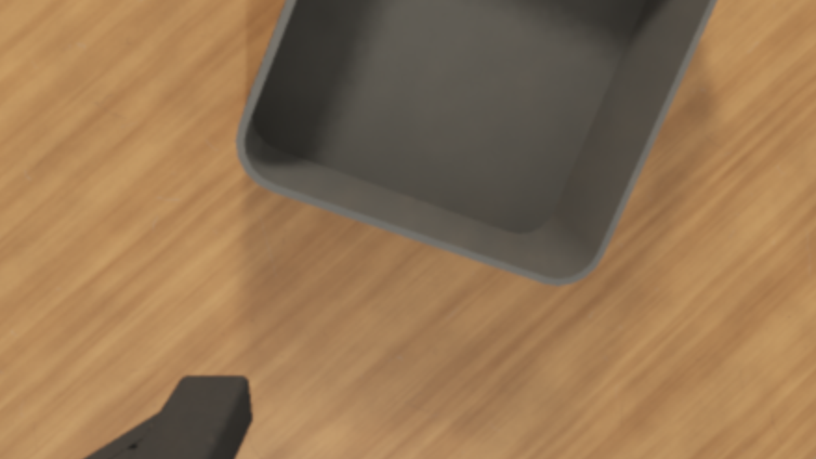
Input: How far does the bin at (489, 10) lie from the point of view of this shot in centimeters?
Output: It's about 43.2 centimeters away.
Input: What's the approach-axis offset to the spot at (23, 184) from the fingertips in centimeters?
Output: Close to 28.5 centimeters.
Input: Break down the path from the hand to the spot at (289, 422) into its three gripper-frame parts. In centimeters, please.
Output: Go 12.1 centimeters to the left, 21.2 centimeters down and 30.0 centimeters forward.
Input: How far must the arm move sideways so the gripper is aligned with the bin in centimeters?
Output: Roughly 0.9 centimeters to the left.
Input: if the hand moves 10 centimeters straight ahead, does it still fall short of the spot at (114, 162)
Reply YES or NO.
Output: YES.
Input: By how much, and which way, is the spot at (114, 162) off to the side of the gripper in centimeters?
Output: About 19.4 centimeters to the left, I think.
